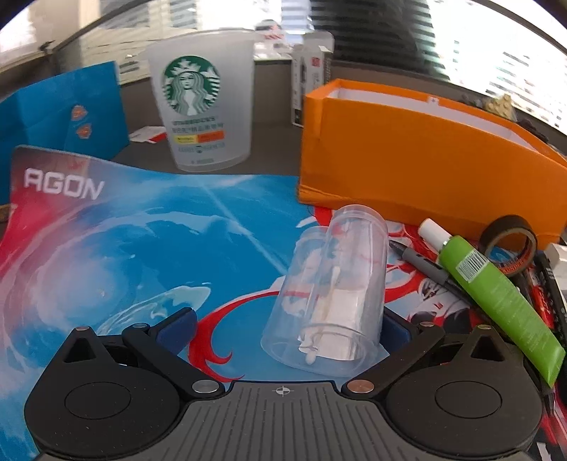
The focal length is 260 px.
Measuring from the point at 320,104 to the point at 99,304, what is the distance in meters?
0.233

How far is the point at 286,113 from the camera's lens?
0.487 metres

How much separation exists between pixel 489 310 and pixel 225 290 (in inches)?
7.16

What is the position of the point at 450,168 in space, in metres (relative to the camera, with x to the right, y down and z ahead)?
(0.135, -0.062, 0.178)

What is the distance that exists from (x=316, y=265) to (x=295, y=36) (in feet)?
1.570

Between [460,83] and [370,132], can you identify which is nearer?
[370,132]

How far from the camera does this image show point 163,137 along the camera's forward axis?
468 millimetres

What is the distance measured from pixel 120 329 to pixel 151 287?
41 millimetres

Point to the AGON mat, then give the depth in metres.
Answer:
(106, 241), 0.217 metres

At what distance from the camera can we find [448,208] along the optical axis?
200 millimetres

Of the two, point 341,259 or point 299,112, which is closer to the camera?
point 341,259

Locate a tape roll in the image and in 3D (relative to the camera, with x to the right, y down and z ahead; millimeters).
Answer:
(510, 245), at (229, 0, 195)

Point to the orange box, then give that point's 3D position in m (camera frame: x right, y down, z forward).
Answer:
(408, 156), at (0.099, -0.071, 0.187)

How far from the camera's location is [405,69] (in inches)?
15.03

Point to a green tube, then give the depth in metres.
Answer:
(496,298), 0.131 metres

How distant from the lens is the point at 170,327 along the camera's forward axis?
0.107 metres

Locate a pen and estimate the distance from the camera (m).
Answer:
(425, 264), 0.178 m

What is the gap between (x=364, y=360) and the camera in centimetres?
10.7

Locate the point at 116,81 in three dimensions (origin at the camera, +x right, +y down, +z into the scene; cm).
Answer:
(-33.3, -32.4, 37.1)

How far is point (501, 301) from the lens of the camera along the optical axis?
129mm

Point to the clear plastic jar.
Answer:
(333, 294)

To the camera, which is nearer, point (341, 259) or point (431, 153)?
point (341, 259)

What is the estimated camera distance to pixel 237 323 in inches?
6.17
